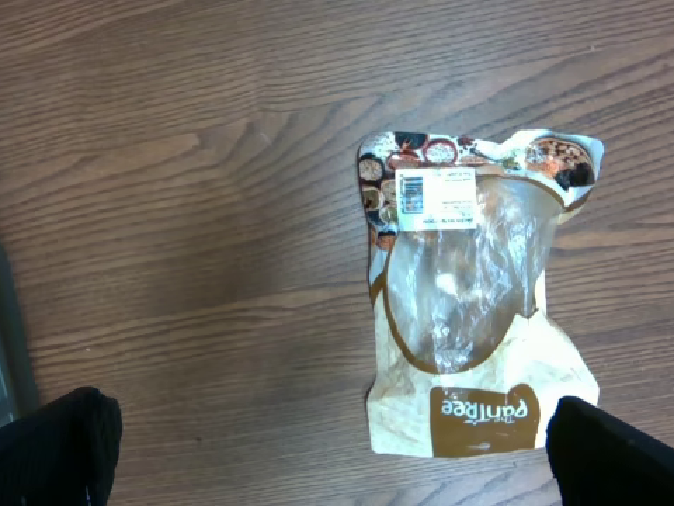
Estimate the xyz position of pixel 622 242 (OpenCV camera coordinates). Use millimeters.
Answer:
(201, -7, 322)

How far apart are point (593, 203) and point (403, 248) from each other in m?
0.14

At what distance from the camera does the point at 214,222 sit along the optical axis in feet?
1.05

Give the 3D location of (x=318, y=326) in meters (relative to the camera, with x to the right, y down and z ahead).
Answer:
(-0.014, 0.053, 0.326)

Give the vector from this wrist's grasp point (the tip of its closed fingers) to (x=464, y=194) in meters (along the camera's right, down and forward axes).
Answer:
(0.081, -0.070, 0.186)

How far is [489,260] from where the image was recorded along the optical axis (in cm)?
28.3

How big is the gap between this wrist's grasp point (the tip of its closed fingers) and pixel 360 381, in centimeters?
24.2

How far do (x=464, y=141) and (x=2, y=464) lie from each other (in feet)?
0.92

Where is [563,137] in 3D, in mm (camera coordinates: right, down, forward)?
(135, -69, 273)

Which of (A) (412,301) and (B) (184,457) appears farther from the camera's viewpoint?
(B) (184,457)

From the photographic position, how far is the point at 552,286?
0.32m

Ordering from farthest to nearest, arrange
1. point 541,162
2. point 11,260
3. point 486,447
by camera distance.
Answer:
point 11,260 → point 486,447 → point 541,162

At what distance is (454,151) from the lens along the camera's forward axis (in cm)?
29.1

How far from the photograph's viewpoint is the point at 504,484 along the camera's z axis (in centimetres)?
33.6

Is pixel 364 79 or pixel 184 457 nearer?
pixel 364 79

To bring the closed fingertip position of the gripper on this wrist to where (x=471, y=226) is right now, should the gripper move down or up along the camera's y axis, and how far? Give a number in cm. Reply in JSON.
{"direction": "up", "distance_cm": 5.0}

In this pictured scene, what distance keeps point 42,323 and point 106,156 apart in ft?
0.43

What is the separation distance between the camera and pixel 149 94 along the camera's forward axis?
314 mm

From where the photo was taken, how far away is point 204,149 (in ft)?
1.04

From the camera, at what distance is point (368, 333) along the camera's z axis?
0.33 metres

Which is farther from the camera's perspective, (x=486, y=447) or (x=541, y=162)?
(x=486, y=447)

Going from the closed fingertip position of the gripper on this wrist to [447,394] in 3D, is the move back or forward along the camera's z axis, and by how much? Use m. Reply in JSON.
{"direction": "forward", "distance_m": 0.196}

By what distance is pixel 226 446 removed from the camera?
333mm

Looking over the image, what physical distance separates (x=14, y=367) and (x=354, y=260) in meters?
0.24

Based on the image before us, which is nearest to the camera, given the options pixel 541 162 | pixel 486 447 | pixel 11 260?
pixel 541 162

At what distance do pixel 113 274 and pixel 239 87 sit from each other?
160 mm

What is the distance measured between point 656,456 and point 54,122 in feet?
1.21
